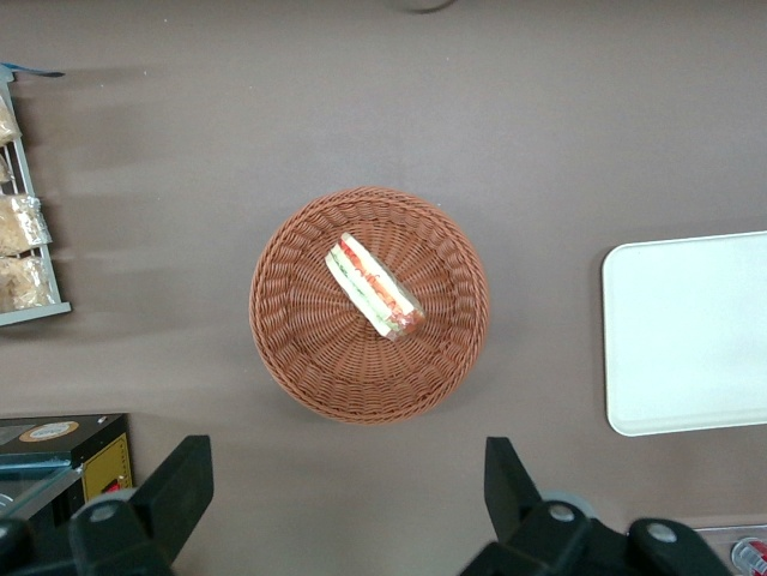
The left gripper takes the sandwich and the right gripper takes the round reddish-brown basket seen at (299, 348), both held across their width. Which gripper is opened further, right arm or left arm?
right arm

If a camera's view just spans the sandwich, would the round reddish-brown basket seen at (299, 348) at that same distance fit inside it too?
no

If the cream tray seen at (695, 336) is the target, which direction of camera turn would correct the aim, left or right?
right

